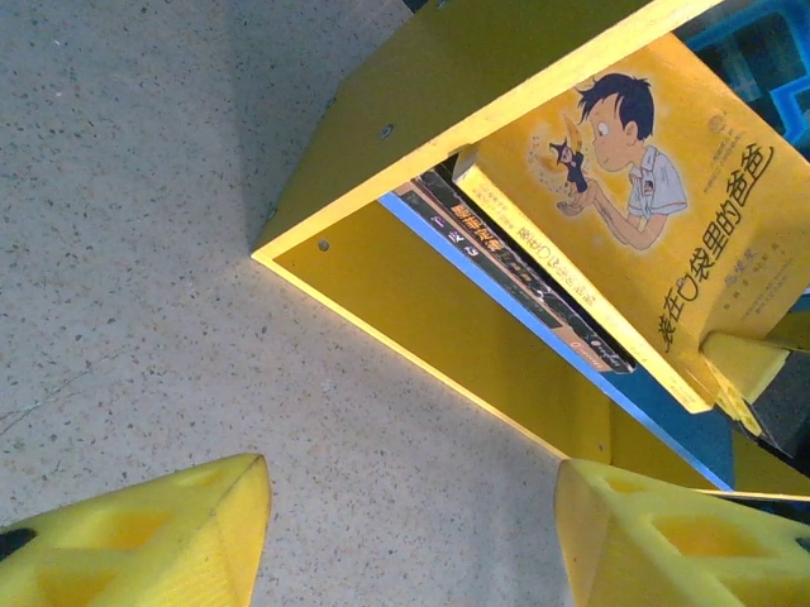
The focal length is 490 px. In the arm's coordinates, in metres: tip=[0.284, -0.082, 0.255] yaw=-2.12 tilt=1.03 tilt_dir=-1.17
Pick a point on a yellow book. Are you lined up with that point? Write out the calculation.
Yellow book: at (656, 196)
Spot straight below the gripper: (101, 461)
Gap right in the picture ≈ 0.201 m
Gap up in the picture ≈ 0.144 m
Picture right, in the arm's axes = (cos(yaw), sin(yaw)) = (cos(-2.12), sin(-2.12)) = (-0.522, -0.853)
Picture up, in the arm's axes = (-sin(yaw), cos(yaw)) = (0.853, -0.522)
Move = gap right * picture right + gap up * picture up = 0.201 * (-0.522, -0.853) + 0.144 * (0.853, -0.522) = (0.018, -0.247) m
Target = tip + move = (0.284, -0.082) + (0.018, -0.247) = (0.302, -0.329) m
Distance to move = sqrt(0.018^2 + (-0.247)^2) = 0.248 m
Lined up (within 0.02 m)? 0.248 >= 0.02, so no
